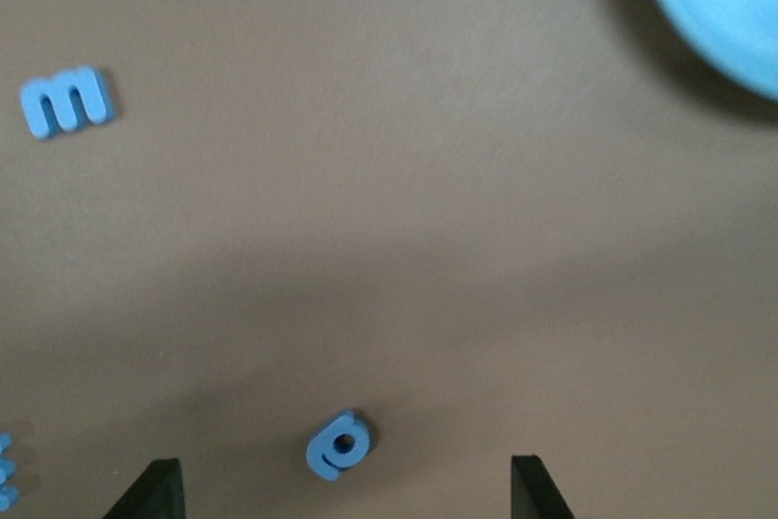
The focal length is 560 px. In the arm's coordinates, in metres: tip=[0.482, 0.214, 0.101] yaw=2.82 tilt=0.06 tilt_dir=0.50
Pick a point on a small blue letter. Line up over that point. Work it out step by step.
Small blue letter: at (339, 444)
Where the gripper would land: (368, 351)
Gap right in the picture ~ -0.016 m
Gap up in the picture ~ -0.047 m
Picture right, in the arm's axes = (cos(yaw), sin(yaw)) = (cos(2.82), sin(2.82)) = (-0.949, 0.316)
Picture up, in the arm's axes = (-sin(yaw), cos(yaw)) = (-0.316, -0.949)
Move = gap right * picture right + gap up * picture up = -0.016 * (-0.949, 0.316) + (-0.047) * (-0.316, -0.949) = (0.030, 0.040) m
New position = tip + move = (0.482, 0.214) + (0.030, 0.040) = (0.512, 0.254) m
Distance to move = sqrt(0.030**2 + 0.040**2) = 0.050 m
Already lined up (within 0.02 m)? 0.050 >= 0.02, so no
